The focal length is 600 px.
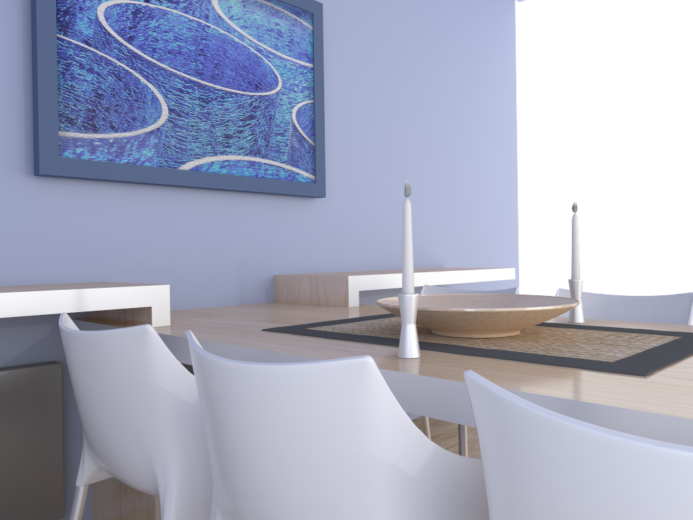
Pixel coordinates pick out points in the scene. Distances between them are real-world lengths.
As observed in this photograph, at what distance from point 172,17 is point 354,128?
1.08 m

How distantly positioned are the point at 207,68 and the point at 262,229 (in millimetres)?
695

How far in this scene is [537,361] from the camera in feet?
3.55

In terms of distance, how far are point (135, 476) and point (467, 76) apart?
10.6 feet

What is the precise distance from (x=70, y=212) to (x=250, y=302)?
2.72 feet

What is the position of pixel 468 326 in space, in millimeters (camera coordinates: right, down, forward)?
(273, 149, 1341)

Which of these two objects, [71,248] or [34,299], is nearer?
[34,299]

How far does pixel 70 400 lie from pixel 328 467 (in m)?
1.56

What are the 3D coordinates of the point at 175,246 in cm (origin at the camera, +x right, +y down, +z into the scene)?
(-66, -5, 232)

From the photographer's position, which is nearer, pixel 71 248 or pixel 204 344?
pixel 204 344

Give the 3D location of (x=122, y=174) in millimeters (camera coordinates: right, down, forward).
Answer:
(-784, -300, 2103)

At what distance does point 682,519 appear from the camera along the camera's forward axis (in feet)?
1.48

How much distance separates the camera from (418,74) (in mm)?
3420

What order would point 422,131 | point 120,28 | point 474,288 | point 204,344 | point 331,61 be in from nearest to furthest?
point 204,344 < point 120,28 < point 331,61 < point 422,131 < point 474,288

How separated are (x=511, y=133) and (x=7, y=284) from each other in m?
3.31

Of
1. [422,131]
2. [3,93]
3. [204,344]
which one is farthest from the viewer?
[422,131]

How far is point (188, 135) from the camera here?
7.51 ft

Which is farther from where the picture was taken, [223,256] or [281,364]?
[223,256]

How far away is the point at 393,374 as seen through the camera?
3.39 ft

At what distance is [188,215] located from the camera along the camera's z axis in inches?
93.2

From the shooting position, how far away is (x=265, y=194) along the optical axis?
2.64 m

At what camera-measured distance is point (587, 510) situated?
1.68 ft

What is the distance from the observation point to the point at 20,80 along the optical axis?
6.35ft
